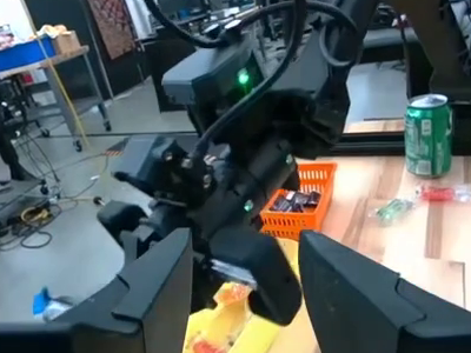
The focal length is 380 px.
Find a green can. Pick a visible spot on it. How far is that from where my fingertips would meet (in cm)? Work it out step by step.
Where the fingertips would meet: at (247, 245), depth ≈ 11.0 cm
Green can: at (429, 112), depth ≈ 55.9 cm
Forward = object depth − fingertip depth = 55.9 − 11.0 = 44.9 cm
Right of the fingertips ≈ 31.0 cm
Down from the fingertips ≈ -11.7 cm
Total distance = √(forward² + right² + down²) = √(44.9² + 31.0² + (-11.7)²) = 55.8 cm
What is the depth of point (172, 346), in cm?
7.7
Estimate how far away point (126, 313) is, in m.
0.060
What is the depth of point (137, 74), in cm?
584.8
